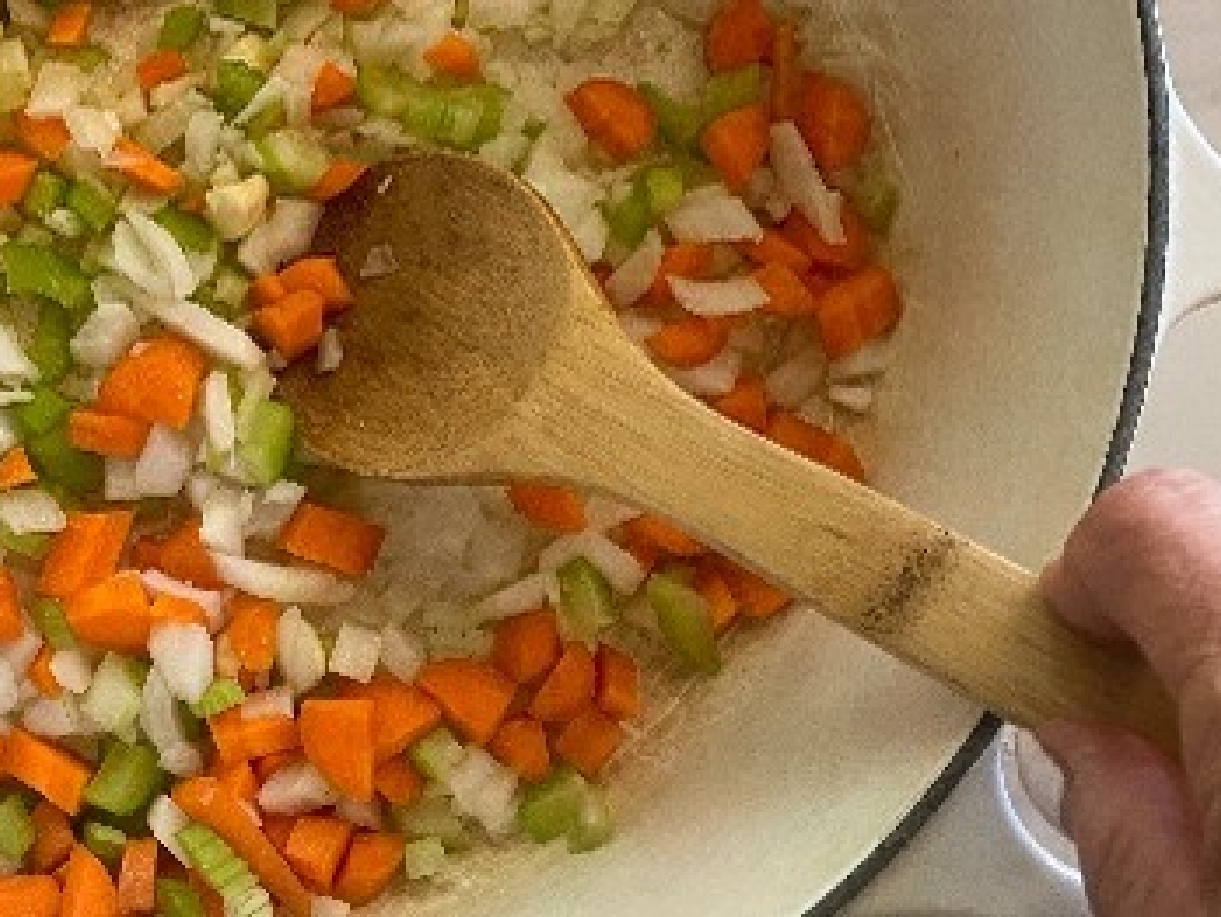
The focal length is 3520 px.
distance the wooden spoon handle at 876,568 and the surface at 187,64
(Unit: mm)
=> Approximately 150mm.
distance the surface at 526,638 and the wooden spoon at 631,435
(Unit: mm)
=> Approximately 58mm.
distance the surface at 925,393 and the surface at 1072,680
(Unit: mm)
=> Approximately 93mm.
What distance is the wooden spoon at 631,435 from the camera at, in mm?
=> Approximately 527mm.
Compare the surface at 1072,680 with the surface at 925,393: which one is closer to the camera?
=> The surface at 1072,680.
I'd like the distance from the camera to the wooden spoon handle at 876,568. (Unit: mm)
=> Approximately 500mm.
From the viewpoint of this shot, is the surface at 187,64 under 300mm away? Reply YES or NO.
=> NO.
